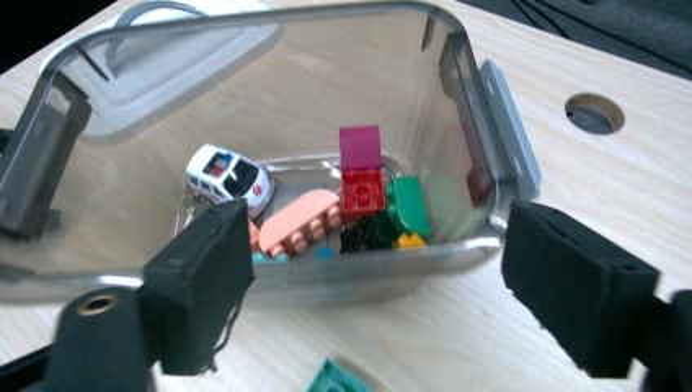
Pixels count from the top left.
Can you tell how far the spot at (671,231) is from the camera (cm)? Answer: 26cm
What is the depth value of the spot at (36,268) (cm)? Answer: 17cm
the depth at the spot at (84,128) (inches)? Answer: 8in
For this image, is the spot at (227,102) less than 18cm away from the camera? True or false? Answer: false
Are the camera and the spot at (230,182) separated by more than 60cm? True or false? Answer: false
